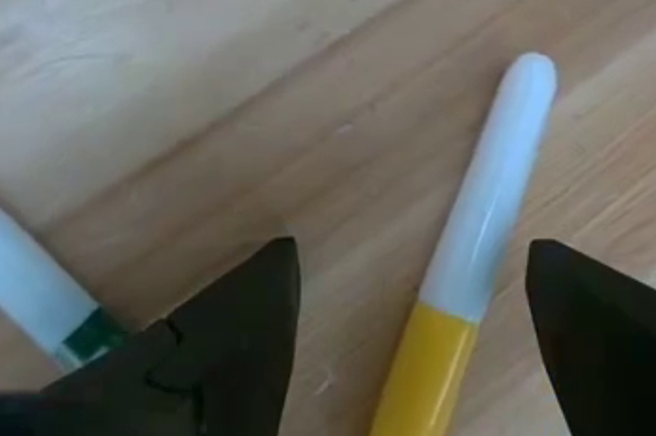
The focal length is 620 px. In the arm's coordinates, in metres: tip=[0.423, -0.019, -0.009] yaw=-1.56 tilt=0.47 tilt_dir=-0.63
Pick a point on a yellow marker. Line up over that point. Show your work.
Yellow marker: pixel (457, 289)
Spot straight below the gripper: (419, 272)
Gap right in the picture ≈ 0.005 m
Gap up in the picture ≈ -0.002 m
Picture right, in the arm's axes = (cos(yaw), sin(yaw)) = (cos(-1.56), sin(-1.56)) = (0.011, -1.000)
Picture up, in the arm's axes = (-sin(yaw), cos(yaw)) = (1.000, 0.011)
Move = gap right × picture right + gap up × picture up = 0.005 × (0.011, -1.000) + (-0.002) × (1.000, 0.011) = (-0.002, -0.005) m
Goal = tip + move = (0.423, -0.019) + (-0.002, -0.005) = (0.421, -0.024) m
Distance to move = √((-0.002)² + (-0.005)²) = 0.005 m
Lined up before moving (within 0.02 m)? 0.005 < 0.02, so yes
